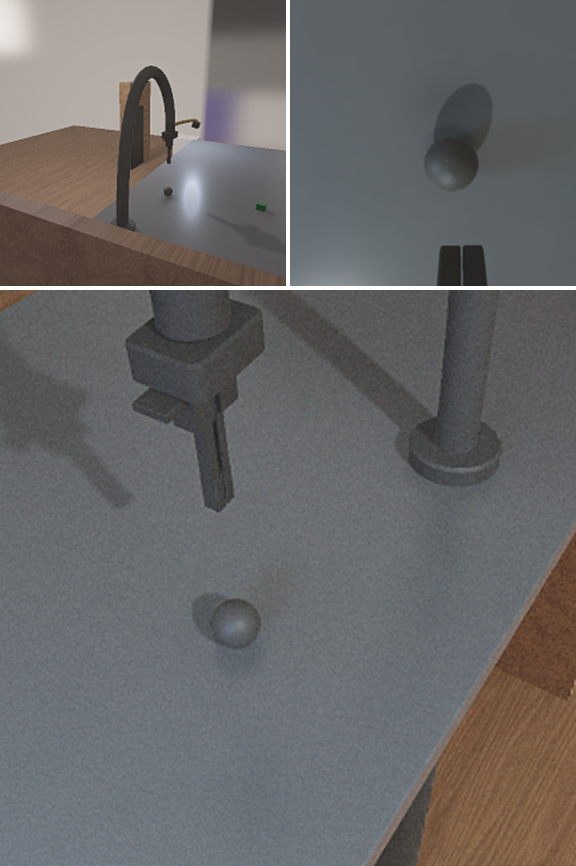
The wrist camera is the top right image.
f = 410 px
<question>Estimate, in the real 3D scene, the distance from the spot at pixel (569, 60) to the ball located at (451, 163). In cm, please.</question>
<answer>Around 11.6 centimeters, point to point.</answer>
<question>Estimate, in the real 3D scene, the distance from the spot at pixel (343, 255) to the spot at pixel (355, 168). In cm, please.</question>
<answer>Around 7.7 centimeters, point to point.</answer>
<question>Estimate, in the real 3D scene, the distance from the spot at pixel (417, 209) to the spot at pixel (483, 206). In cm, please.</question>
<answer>Around 5.3 centimeters, point to point.</answer>
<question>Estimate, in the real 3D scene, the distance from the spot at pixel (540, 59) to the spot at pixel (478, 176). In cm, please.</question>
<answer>Around 10.0 centimeters, point to point.</answer>
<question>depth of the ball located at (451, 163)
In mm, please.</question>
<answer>I'd estimate 279 millimeters.</answer>
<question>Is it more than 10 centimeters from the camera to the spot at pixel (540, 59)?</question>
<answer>yes</answer>
